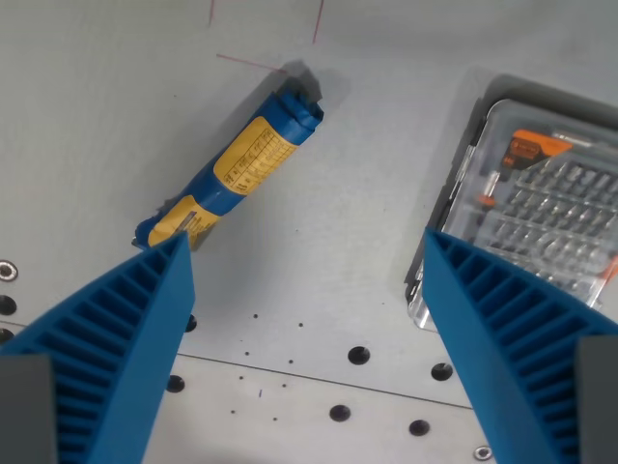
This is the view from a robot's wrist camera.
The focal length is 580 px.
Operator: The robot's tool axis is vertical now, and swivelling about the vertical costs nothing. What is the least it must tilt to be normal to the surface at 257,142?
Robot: 35°
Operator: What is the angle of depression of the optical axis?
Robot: 64°
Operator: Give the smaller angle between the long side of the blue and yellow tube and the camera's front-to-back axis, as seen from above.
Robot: 49°
